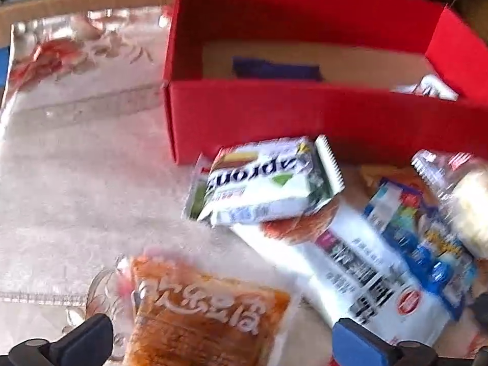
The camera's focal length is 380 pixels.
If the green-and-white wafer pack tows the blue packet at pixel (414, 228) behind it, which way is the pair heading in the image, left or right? left
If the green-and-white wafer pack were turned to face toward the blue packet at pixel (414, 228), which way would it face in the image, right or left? right
